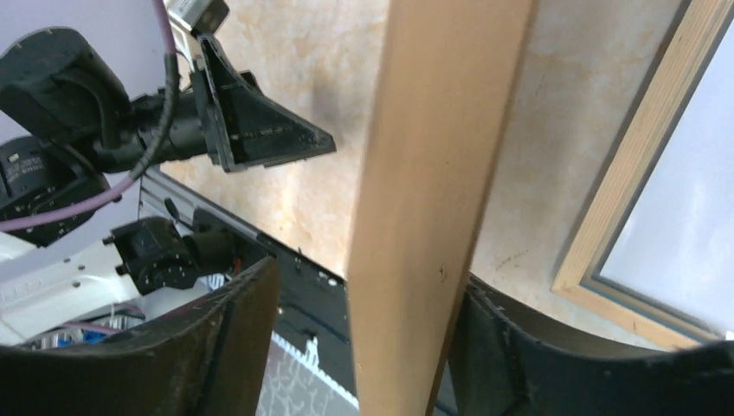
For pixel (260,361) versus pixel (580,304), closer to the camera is pixel (260,361).
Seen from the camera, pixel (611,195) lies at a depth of 0.258 m.
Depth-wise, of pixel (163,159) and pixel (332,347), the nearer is pixel (163,159).
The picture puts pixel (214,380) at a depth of 0.083 m.
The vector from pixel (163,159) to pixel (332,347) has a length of 0.274 m.
